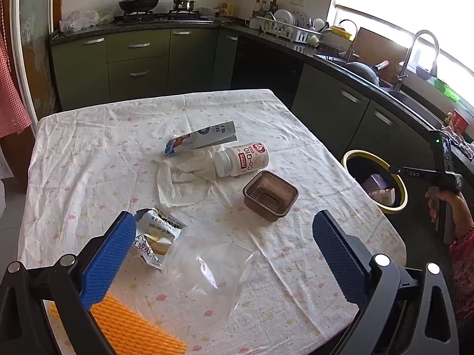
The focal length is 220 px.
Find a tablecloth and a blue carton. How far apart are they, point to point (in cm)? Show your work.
Tablecloth: at (89, 162), depth ≈ 33.0 cm
Blue carton: at (202, 142), depth ≈ 36.2 cm
Gap in the image plane ≈ 20.1 cm
Depth gap = 36.2 - 33.0 = 3.2 cm
Total distance = √(gap in the image plane² + depth gap²) = √(20.1² + 3.2²) = 20.4 cm
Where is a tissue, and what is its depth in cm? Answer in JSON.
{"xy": [185, 180], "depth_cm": 33.1}
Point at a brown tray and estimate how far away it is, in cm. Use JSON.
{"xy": [271, 199], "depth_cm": 32.9}
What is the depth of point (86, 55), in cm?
115.3
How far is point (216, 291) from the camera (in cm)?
21.1
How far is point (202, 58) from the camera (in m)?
1.621
